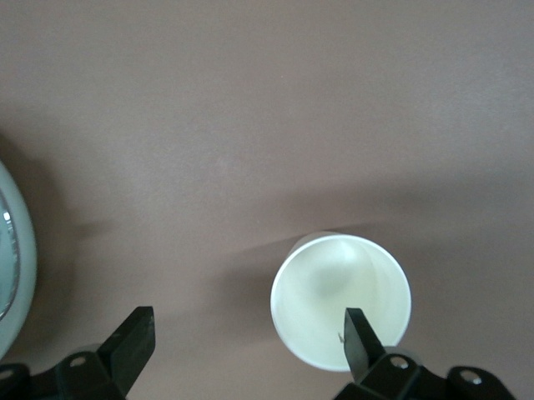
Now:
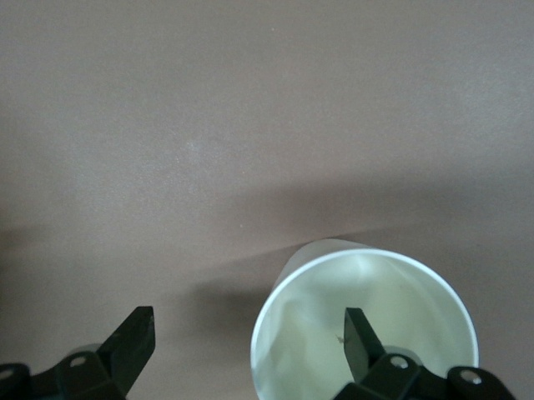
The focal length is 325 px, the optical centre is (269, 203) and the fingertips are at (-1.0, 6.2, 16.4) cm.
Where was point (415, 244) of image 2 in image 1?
[386, 235]
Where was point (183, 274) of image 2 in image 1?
[214, 257]
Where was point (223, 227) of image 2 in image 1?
[244, 223]
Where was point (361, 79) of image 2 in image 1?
[347, 114]
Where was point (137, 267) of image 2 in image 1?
[179, 252]
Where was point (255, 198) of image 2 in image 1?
[268, 201]
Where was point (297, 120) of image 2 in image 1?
[299, 144]
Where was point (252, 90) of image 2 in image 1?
[266, 121]
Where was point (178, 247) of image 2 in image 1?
[210, 237]
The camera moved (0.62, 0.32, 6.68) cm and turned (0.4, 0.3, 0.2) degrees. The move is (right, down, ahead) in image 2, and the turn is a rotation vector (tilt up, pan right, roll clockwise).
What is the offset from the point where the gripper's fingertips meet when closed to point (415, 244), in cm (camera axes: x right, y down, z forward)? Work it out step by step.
Match in image 1: (386, 235)
Lens distortion: small
With the camera's turn undone = (386, 235) rotated by (-0.4, -0.3, -0.2) degrees = (384, 237)
Disparity in x = 384 − 415 = -31 px
Pixels from centre = 384 − 269 = 115 px
Depth = (focal length × move right − pixels from centre × move ahead) ÷ disparity = (325 × 0.62 − 115 × 6.68) ÷ (-31) = (201.5 − 768.2) ÷ (-31) = -566.7 ÷ (-31) = 18.3 cm
Right of the camera = (x − centre x) × depth ÷ focal length = (415 − 269) × 18.3 ÷ 325 = 8.2 cm
Down from the camera = (y − centre y) × depth ÷ focal length = (244 − 203) × 18.3 ÷ 325 = 2.3 cm
Offset = (right, down, depth) − fingertips = (8.2, 2.3, 18.3) − (-1.0, 6.2, 16.4) = (9.2, -3.9, 1.9) cm
Between the fingers? no
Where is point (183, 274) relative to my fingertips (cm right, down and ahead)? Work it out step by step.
Match in image 1: (214, 257)
Lens distortion: small
With the camera's turn undone = (214, 257) rotated by (-0.4, -0.3, -0.2) degrees = (212, 260)
Disparity in x = 212 − 183 = 29 px
Pixels from centre = 212 − 269 = -57 px
Depth = (focal length × move right − pixels from centre × move ahead) ÷ disparity = (325 × 0.62 − (-57) × 6.68) ÷ 29 = (201.5 − (-380.76)) ÷ 29 = 582.26 ÷ 29 = 20.1 cm
Right of the camera = (x − centre x) × depth ÷ focal length = (183 − 269) × 20.1 ÷ 325 = -5.3 cm
Down from the camera = (y − centre y) × depth ÷ focal length = (274 − 203) × 20.1 ÷ 325 = 4.4 cm
Offset = (right, down, depth) − fingertips = (-5.3, 4.4, 20.1) − (-1.0, 6.2, 16.4) = (-4.3, -1.8, 3.7) cm
Between the fingers? no
